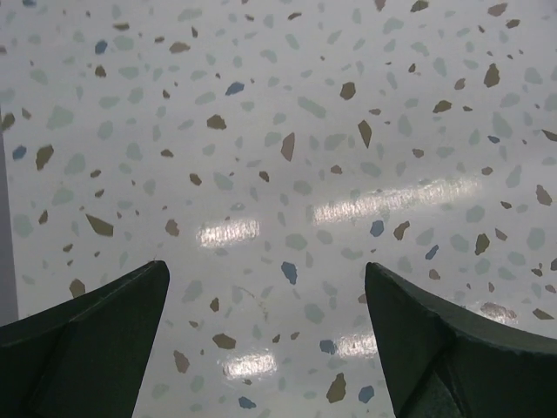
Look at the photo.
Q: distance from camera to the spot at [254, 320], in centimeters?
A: Its depth is about 30.4cm.
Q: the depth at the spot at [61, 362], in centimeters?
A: I'd say 7.6cm.
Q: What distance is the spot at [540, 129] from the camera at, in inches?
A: It's 12.5in away.
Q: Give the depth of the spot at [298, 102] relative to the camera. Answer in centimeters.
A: It's 32.8cm away.
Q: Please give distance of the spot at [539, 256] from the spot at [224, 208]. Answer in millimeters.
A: Roughly 291mm.
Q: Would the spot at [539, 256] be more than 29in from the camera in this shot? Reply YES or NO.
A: NO.
